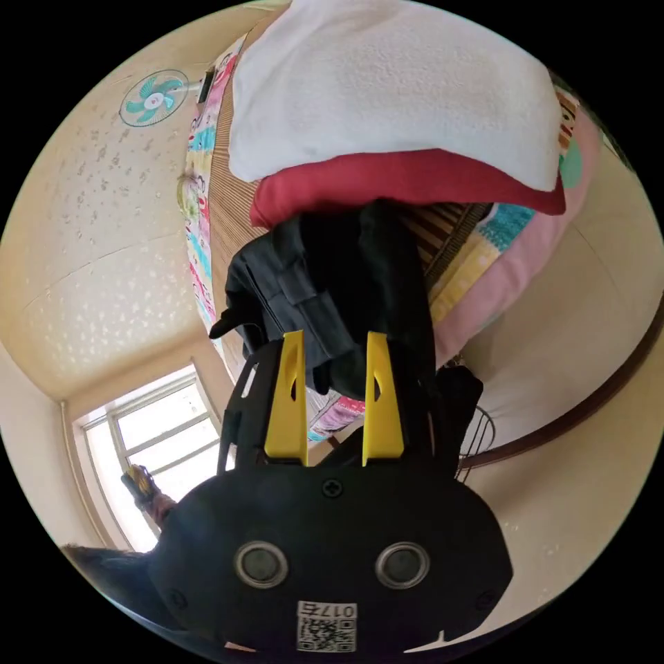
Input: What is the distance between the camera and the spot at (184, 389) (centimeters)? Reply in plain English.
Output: Along the camera's viewing axis, the spot at (184, 389) is 171.1 centimeters out.
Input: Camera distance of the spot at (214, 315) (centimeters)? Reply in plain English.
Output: The depth of the spot at (214, 315) is 99.8 centimeters.
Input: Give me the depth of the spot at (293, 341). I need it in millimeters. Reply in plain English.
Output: In this image, the depth of the spot at (293, 341) is roughly 107 millimeters.
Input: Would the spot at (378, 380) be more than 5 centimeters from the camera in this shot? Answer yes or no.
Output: yes
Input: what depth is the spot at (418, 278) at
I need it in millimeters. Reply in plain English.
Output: The camera sees the spot at (418, 278) at a depth of 138 millimeters.
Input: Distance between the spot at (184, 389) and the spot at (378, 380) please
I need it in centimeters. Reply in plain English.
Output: The straight-line distance between the spot at (184, 389) and the spot at (378, 380) is 237.7 centimeters.
